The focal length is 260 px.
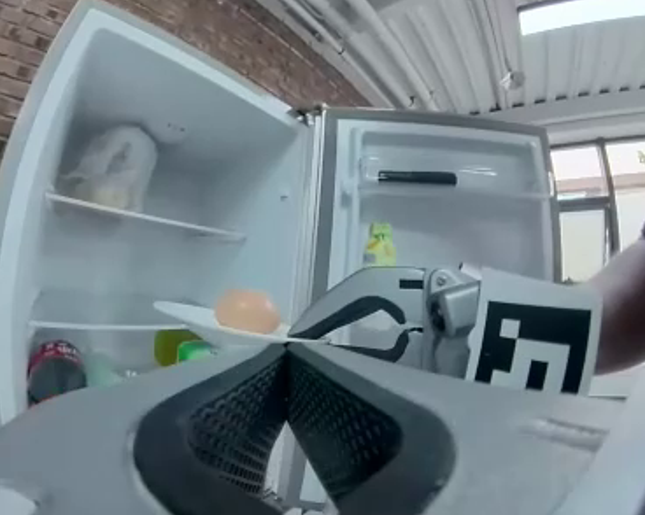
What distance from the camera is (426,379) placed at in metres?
0.082

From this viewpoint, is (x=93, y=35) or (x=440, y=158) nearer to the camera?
(x=93, y=35)

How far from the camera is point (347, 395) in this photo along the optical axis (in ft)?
0.258

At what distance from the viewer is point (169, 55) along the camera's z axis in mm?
279

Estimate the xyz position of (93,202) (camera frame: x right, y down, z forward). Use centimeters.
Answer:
(-47.1, -10.0, 42.3)

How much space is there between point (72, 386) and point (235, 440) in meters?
0.460

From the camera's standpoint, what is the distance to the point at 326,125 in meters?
0.484

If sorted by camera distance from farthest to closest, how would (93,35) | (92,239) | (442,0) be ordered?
(442,0)
(92,239)
(93,35)

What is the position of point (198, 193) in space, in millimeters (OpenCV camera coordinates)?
(-389, -196, 759)

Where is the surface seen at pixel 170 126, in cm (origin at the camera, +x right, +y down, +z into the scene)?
(-32.0, -27.1, 46.0)

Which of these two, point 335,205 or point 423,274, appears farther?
point 335,205

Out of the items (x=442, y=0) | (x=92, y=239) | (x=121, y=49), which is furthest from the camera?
(x=442, y=0)

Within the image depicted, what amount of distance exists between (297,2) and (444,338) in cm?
173.6

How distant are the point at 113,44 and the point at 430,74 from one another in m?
2.732

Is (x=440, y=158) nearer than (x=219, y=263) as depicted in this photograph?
Yes

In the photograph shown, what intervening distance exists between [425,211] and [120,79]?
0.558 m

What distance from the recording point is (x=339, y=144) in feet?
1.548

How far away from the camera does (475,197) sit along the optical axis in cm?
42.7

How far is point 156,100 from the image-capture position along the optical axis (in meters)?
0.370

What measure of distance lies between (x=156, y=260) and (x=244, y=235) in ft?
1.034

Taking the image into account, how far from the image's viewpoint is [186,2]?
0.749 metres

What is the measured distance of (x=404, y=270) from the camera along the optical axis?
18.1 cm

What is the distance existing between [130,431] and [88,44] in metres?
0.435
